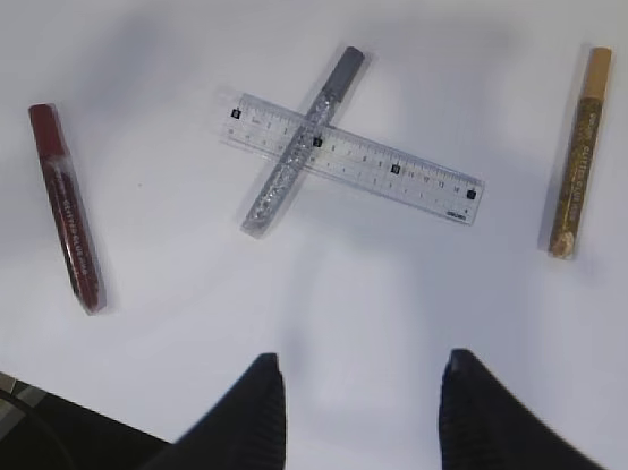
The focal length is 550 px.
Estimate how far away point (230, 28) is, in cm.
35.3
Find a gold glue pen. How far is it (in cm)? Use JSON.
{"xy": [580, 148], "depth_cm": 33.8}
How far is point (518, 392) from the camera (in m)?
0.342
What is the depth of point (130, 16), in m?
0.354
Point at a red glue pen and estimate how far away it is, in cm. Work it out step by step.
Pixel: (67, 204)
Edges: (40, 104), (95, 311)
Size in the image = sqrt((95 - 40)**2 + (311 - 104)**2) = 214 px
Real size ~ 13.0 cm
Distance = focal length * real size / size in the image = 550 * 13.0 / 214 = 33.4 cm
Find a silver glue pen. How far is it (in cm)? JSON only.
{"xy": [303, 141], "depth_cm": 34.3}
